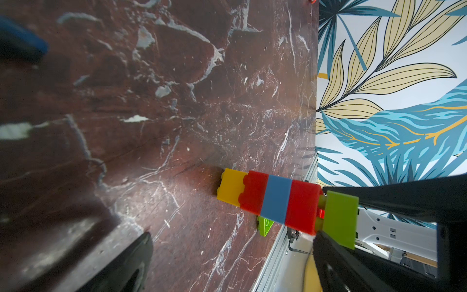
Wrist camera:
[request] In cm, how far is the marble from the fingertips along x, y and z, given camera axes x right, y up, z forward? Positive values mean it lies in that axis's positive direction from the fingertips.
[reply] [-4.9, 8.8, 2.9]
